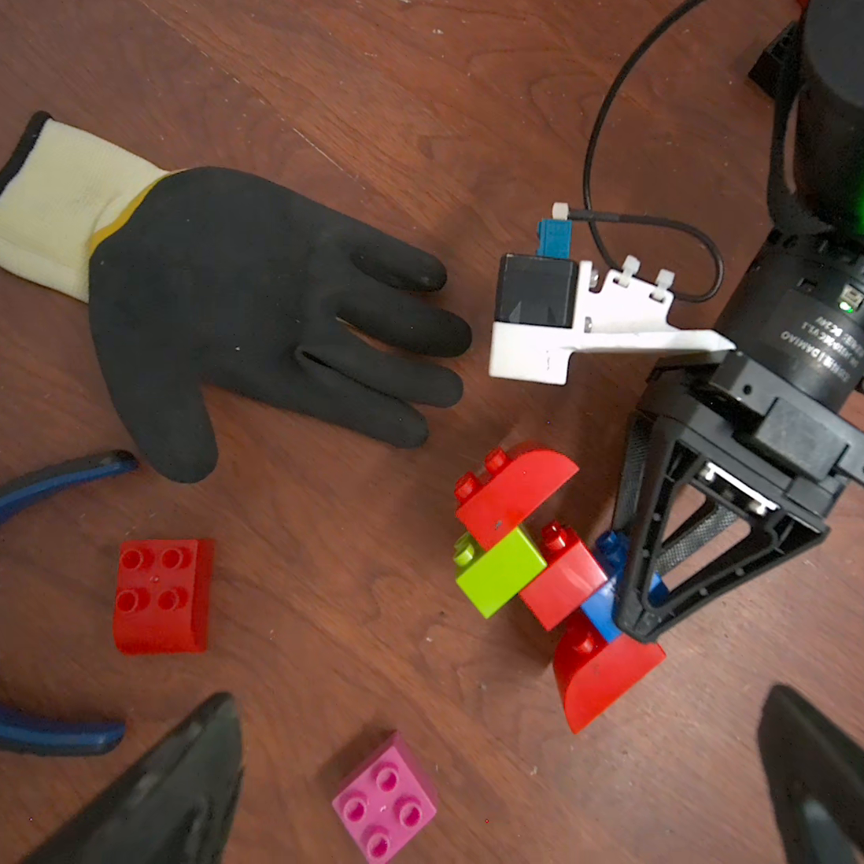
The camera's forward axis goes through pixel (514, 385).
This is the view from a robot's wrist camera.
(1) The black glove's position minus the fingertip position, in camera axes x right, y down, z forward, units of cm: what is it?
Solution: -12.3, -9.5, 16.1
